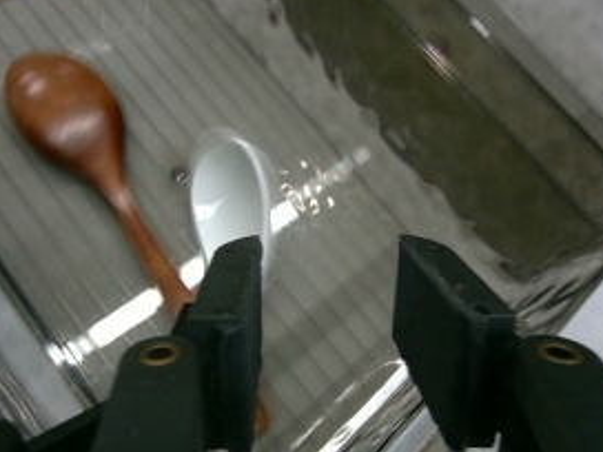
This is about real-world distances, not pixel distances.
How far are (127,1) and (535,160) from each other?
202 millimetres

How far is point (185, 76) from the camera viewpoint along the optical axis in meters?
0.23

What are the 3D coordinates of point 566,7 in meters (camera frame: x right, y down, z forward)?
(0.160, -0.132, 0.298)

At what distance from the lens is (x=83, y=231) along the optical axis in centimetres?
18.5

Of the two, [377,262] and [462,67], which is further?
[377,262]

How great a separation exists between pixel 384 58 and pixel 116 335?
0.16 metres

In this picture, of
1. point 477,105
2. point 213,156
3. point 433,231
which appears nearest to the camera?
point 477,105

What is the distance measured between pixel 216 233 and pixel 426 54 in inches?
4.48

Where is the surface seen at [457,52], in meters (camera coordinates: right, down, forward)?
(0.062, -0.069, 0.193)

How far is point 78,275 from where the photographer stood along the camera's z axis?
0.583ft

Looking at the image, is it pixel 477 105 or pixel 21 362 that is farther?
pixel 477 105

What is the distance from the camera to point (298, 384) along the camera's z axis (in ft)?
0.61

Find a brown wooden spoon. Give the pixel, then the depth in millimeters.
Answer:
(69, 114), 191 millimeters

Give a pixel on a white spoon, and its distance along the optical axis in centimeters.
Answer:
[229,193], 20.8 centimeters

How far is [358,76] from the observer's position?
0.23 meters

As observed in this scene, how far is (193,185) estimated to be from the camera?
0.21 m

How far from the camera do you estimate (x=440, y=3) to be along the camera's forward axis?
0.19 meters

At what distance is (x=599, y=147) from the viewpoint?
0.578 ft
